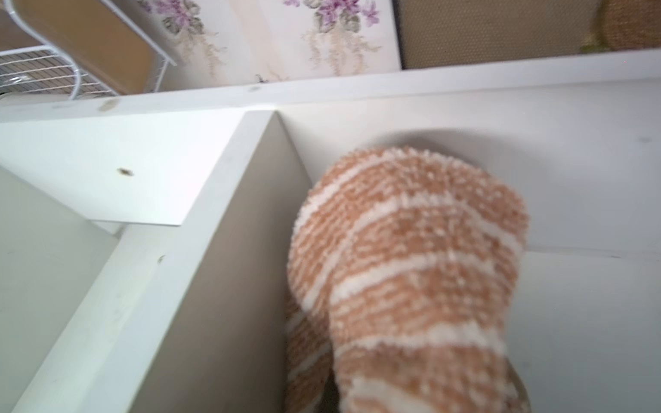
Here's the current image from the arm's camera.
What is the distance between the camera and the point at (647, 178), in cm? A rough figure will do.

The estimated depth of the point at (647, 178) from the camera is 9 centimeters.

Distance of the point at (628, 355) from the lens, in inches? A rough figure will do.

Looking through the camera, the point at (628, 355) is about 4 inches away.

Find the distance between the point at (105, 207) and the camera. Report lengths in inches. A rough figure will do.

Looking through the camera, the point at (105, 207) is about 7 inches away.

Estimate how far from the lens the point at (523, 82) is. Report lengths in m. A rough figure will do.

The distance from the camera to the point at (523, 82) is 0.07 meters.

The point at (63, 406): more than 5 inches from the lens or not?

yes

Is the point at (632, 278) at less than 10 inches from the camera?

yes

